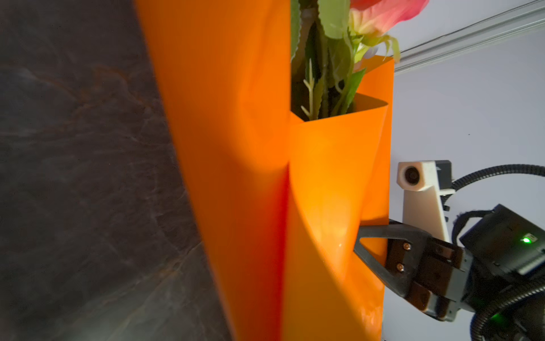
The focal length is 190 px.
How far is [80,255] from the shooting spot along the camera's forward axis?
80mm

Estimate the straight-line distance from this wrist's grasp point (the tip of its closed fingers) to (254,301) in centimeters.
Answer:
1.6

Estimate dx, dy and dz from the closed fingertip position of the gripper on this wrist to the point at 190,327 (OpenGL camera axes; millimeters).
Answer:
(-50, -37, -19)

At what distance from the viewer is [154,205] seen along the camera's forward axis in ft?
0.335

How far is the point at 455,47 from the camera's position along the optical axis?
15.46 inches

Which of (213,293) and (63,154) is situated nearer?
(63,154)

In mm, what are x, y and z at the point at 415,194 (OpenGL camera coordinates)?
(166, -29, -225)

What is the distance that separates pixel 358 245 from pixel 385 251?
40mm

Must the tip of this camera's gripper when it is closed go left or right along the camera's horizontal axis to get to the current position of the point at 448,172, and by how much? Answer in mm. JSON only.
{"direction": "right", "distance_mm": 195}

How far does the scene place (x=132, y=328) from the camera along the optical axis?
9.2cm

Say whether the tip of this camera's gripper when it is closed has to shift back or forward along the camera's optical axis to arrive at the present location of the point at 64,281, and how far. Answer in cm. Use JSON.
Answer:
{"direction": "back", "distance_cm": 1.8}

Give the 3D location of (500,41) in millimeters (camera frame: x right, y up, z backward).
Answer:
(427, 223, -361)

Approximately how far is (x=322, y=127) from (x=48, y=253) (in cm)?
12.9

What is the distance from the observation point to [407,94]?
460mm

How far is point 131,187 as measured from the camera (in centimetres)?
9.5

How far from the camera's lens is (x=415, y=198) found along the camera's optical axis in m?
0.226

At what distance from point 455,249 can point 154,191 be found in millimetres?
259

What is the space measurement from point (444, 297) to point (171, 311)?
0.223 metres

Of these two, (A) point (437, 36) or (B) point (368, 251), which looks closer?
(B) point (368, 251)

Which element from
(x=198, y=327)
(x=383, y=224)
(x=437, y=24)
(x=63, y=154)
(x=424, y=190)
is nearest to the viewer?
(x=63, y=154)

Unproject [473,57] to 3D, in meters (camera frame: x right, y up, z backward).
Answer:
(0.400, 0.208, -0.386)

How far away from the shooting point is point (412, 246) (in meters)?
0.191

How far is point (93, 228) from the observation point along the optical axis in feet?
0.275

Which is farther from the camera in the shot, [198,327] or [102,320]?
[198,327]

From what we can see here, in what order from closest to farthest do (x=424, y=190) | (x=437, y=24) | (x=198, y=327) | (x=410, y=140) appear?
(x=198, y=327) → (x=424, y=190) → (x=437, y=24) → (x=410, y=140)

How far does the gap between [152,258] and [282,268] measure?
6.9 centimetres

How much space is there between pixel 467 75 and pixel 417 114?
0.336 feet
